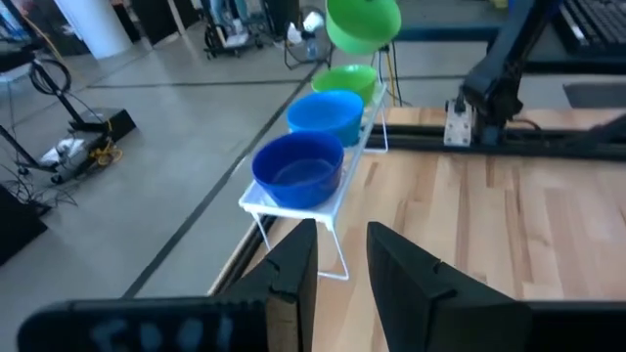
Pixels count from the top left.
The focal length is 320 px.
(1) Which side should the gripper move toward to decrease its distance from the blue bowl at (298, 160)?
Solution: Left.
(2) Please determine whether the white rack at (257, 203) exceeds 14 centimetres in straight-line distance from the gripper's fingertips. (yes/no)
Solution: Yes.
